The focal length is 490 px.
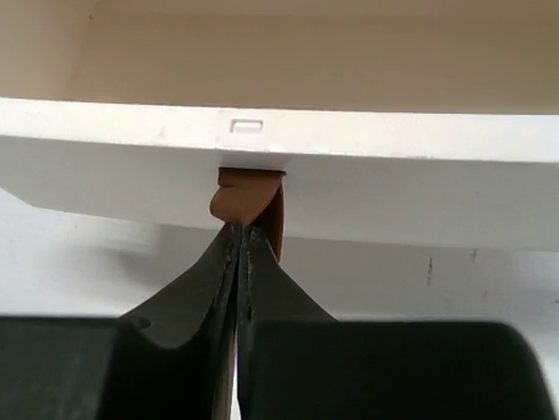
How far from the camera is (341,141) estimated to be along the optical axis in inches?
5.01

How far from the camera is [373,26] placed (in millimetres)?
228

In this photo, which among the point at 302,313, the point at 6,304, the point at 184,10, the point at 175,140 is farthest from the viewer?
the point at 6,304

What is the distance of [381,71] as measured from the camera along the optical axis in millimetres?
221

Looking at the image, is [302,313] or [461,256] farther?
[461,256]

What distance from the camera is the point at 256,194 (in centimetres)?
13.9

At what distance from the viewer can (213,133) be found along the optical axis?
13.3 cm

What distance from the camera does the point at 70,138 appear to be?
139 mm

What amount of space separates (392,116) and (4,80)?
6.24 inches

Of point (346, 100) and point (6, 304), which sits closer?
point (346, 100)

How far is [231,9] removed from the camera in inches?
9.50

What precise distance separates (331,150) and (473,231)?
74mm

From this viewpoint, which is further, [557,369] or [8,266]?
[8,266]

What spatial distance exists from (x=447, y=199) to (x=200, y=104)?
12.8 cm

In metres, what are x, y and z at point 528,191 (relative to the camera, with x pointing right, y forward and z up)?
(0.068, 0.136, 0.005)

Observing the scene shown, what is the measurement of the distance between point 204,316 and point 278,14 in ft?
0.641

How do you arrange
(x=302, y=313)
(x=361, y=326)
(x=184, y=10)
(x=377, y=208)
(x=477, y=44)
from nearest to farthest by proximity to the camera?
1. (x=361, y=326)
2. (x=302, y=313)
3. (x=377, y=208)
4. (x=477, y=44)
5. (x=184, y=10)

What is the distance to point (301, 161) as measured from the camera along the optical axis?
13.3cm

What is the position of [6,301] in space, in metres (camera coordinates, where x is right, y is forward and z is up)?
(-0.163, 0.289, -0.055)

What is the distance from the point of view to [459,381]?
0.107 ft

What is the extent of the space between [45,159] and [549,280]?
23.9cm

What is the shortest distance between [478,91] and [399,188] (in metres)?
0.097

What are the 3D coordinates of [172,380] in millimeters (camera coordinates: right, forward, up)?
(-10, 48, -17)
